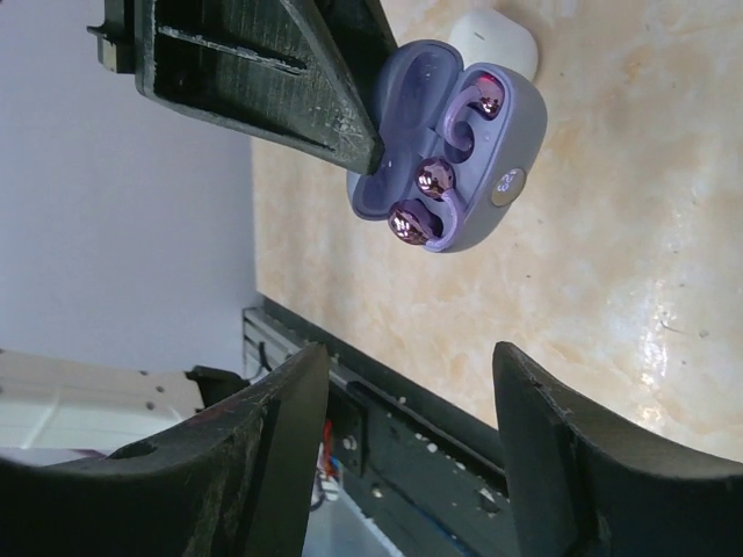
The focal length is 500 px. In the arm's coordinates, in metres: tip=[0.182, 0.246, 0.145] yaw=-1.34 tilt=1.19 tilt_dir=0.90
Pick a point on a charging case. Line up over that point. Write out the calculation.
Charging case: at (425, 76)
Going straight down, the gripper lands at: (665, 319)
Gap right in the picture ≈ -0.006 m
Gap up in the picture ≈ 0.083 m
Picture right, in the arm's axes = (cos(yaw), sin(yaw)) = (cos(-1.34), sin(-1.34)) = (0.229, -0.973)
Picture up, in the arm's axes = (-sin(yaw), cos(yaw)) = (0.973, 0.229)
Move = gap right × picture right + gap up × picture up = -0.006 × (0.229, -0.973) + 0.083 × (0.973, 0.229) = (0.079, 0.025) m
New position = tip + move = (0.182, 0.246) + (0.079, 0.025) = (0.261, 0.271) m
Length of the move = √(0.079² + 0.025²) = 0.083 m
Lined up before moving (within 0.02 m)? 0.083 ≥ 0.02, so no
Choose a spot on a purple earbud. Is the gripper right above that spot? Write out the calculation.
Purple earbud: at (483, 95)
Going straight down, the gripper lands at: (665, 319)
Gap right in the picture ≈ 0.007 m (measured parallel to the ground, though from here the point appears left of the landing spot)
Gap up in the picture ≈ 0.075 m
Picture right, in the arm's axes = (cos(yaw), sin(yaw)) = (cos(-1.34), sin(-1.34)) = (0.229, -0.973)
Picture up, in the arm's axes = (-sin(yaw), cos(yaw)) = (0.973, 0.229)
Move = gap right × picture right + gap up × picture up = 0.007 × (0.229, -0.973) + 0.075 × (0.973, 0.229) = (0.075, 0.010) m
New position = tip + move = (0.182, 0.246) + (0.075, 0.010) = (0.257, 0.256) m
Length of the move = √(0.075² + 0.010²) = 0.076 m
Lined up (within 0.02 m)? 0.076 ≥ 0.02, so no
